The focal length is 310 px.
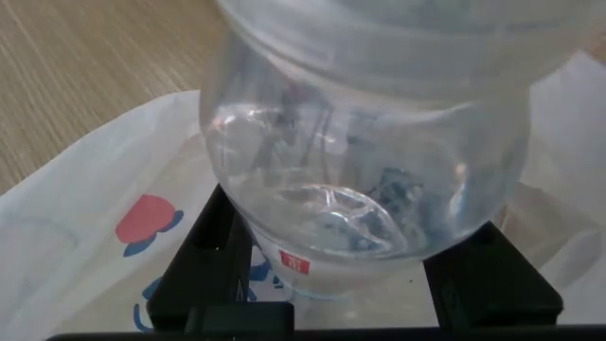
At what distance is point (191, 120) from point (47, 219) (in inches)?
3.92

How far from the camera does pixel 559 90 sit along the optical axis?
214mm

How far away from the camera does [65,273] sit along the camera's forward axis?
163mm

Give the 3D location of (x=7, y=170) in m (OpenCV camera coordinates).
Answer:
(-0.181, 0.001, 0.186)

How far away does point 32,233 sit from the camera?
17.1 centimetres

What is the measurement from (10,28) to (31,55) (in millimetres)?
35

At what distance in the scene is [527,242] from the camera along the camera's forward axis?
0.609ft

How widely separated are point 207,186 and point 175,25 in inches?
5.70

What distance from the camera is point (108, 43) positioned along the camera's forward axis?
0.767 feet

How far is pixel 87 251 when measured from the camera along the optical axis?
16.8cm

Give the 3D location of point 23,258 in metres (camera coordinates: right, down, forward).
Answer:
(-0.152, 0.048, 0.165)

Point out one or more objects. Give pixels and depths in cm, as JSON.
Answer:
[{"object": "bag", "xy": [84, 218], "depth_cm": 17.6}]

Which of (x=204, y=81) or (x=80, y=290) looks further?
(x=204, y=81)

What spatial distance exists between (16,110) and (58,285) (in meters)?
0.127

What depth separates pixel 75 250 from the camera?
16.8 centimetres

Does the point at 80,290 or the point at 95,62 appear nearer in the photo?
the point at 80,290

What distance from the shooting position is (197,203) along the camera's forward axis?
7.21 inches
